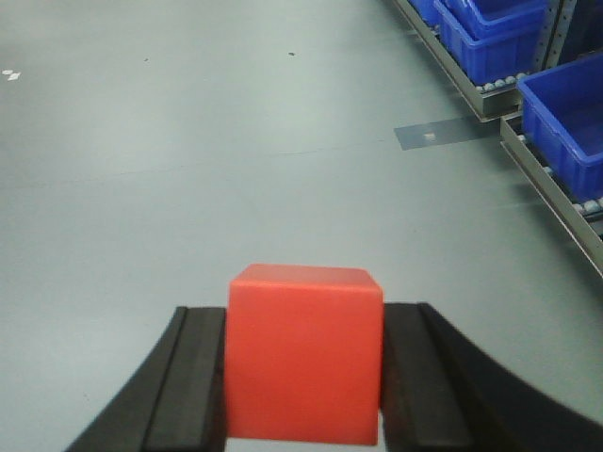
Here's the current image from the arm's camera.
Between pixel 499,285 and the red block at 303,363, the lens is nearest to the red block at 303,363.
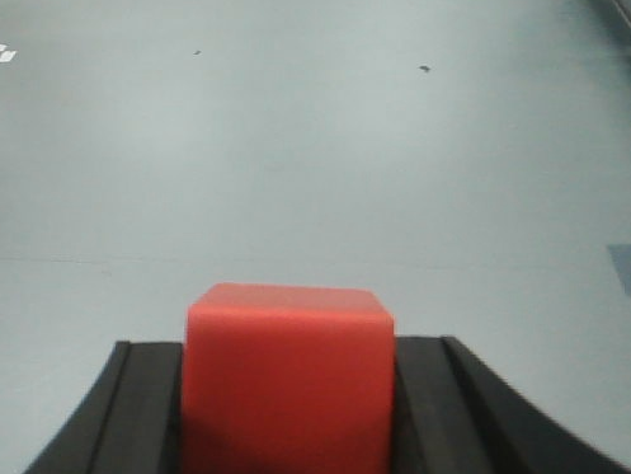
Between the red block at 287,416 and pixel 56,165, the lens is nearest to the red block at 287,416.
